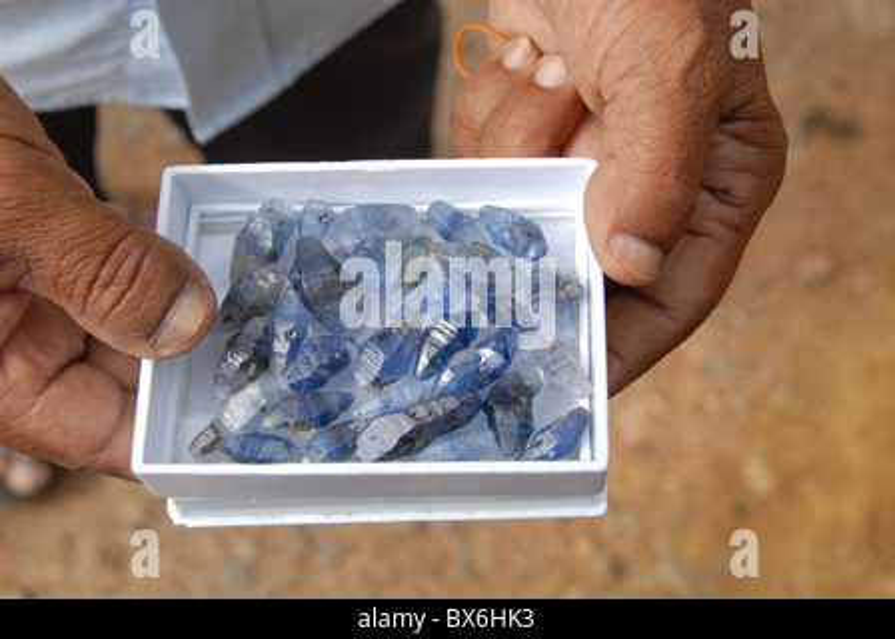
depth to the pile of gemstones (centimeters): 37.9
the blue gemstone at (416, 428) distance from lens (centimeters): 37.2
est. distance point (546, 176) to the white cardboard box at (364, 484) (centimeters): 9.4
